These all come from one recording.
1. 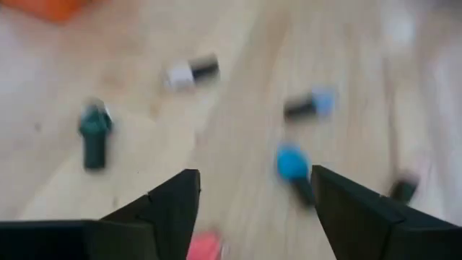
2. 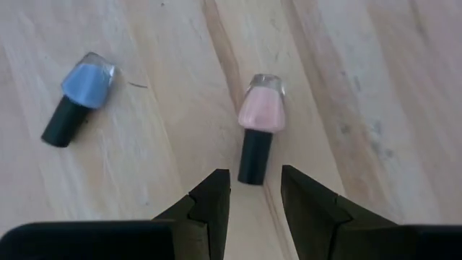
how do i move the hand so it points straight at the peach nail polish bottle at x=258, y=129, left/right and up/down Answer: Right 0.004 metres, up 0.011 metres
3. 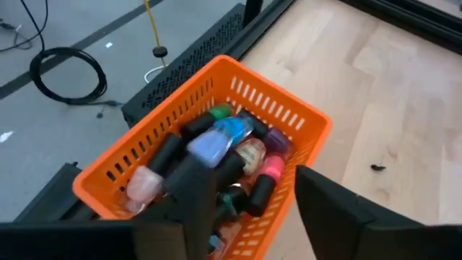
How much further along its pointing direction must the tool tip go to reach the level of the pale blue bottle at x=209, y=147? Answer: 0.057 metres
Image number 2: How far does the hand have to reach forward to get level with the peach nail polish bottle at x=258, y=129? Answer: 0.030 metres
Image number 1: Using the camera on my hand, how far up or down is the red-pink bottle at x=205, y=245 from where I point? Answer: Down 0.085 metres
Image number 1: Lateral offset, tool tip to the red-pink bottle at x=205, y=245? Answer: Left 0.031 metres
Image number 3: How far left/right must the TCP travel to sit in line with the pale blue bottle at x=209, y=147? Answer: Left 0.027 metres
